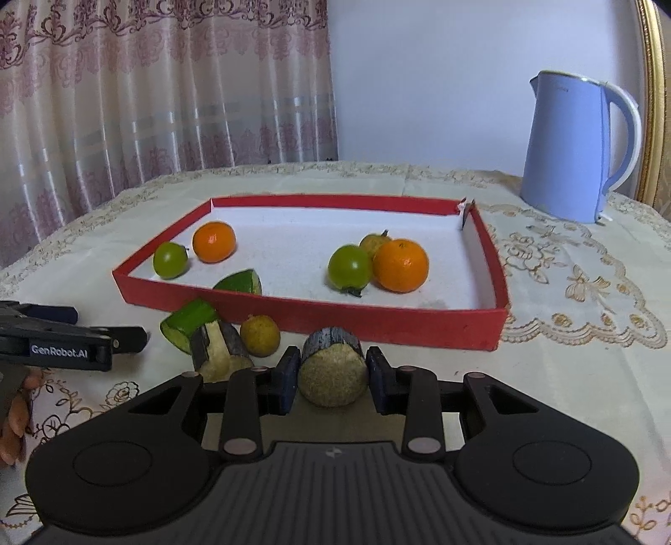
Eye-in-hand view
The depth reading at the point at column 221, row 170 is 686 mm.
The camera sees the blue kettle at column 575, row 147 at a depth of 320 mm.
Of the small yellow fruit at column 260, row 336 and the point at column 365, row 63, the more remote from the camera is the point at column 365, row 63.
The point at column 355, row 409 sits 155 mm from the camera.
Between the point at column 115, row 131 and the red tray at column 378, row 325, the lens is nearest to the red tray at column 378, row 325.
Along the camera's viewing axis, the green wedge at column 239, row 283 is 211 mm out.
